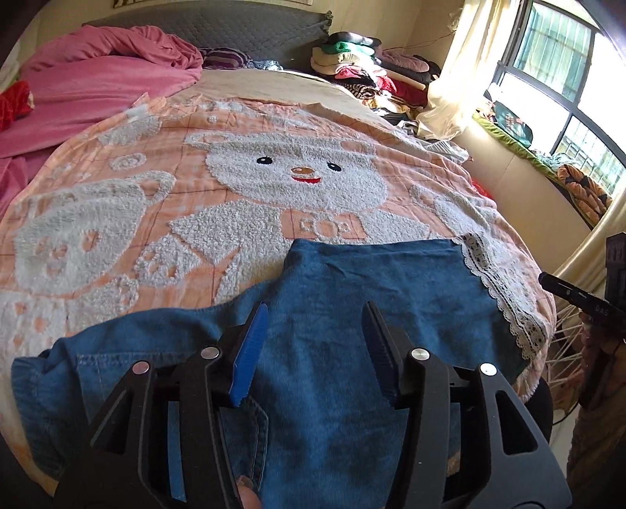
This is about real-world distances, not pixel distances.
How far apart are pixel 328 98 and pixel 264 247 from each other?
2.980ft

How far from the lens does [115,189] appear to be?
22.1cm

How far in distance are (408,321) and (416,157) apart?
1.448ft

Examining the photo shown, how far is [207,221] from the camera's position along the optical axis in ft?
0.769

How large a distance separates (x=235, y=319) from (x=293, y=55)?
6.928 feet

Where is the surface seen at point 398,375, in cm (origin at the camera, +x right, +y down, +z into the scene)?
(2.8, 4.0, 6.6)

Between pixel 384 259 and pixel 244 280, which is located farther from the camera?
pixel 384 259

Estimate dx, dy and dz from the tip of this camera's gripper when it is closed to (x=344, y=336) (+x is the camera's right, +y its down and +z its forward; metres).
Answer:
(0.024, 0.030, 0.041)

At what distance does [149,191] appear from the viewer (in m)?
0.238

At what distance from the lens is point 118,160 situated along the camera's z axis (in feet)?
0.952

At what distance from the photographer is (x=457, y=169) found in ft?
1.845

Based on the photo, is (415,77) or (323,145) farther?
(415,77)

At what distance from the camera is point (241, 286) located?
198 mm

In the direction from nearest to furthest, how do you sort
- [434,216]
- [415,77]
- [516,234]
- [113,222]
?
[113,222] → [434,216] → [516,234] → [415,77]

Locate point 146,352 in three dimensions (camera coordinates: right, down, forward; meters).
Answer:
(-0.110, 0.068, 0.122)

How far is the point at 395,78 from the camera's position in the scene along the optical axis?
1405mm

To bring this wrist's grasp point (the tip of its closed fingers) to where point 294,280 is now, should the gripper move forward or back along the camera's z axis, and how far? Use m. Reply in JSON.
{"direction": "forward", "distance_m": 0.056}

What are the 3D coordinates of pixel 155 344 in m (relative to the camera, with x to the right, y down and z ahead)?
(-0.106, 0.064, 0.128)

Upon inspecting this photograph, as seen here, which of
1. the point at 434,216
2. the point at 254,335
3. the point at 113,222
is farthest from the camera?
the point at 434,216

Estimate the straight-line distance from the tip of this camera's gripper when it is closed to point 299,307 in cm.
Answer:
4.7

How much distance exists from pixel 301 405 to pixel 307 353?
37 mm

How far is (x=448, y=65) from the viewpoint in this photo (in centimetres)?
131.6

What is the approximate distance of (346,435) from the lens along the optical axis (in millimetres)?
130

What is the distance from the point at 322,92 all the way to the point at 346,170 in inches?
32.34

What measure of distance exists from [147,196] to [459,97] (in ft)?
6.582

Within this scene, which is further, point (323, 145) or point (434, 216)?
point (323, 145)

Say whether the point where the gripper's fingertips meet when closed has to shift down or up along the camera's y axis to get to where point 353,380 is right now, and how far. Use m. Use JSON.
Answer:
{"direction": "down", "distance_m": 0.059}
